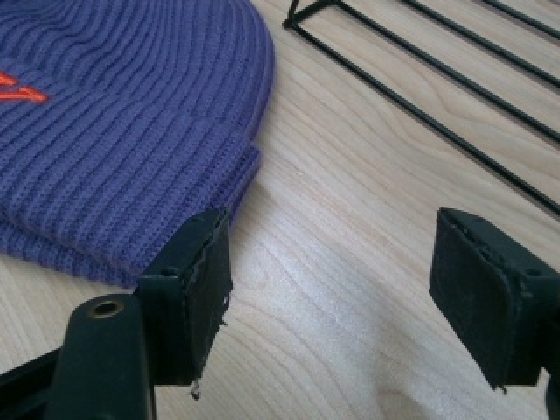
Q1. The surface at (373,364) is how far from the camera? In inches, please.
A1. Its depth is about 5.0 in.

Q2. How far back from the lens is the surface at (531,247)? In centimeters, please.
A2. Depth: 14.1 cm.

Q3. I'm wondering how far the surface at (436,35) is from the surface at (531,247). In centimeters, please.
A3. They're about 12.4 cm apart.

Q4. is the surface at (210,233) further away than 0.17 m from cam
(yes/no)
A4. No.

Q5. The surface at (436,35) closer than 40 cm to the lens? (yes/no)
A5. Yes.

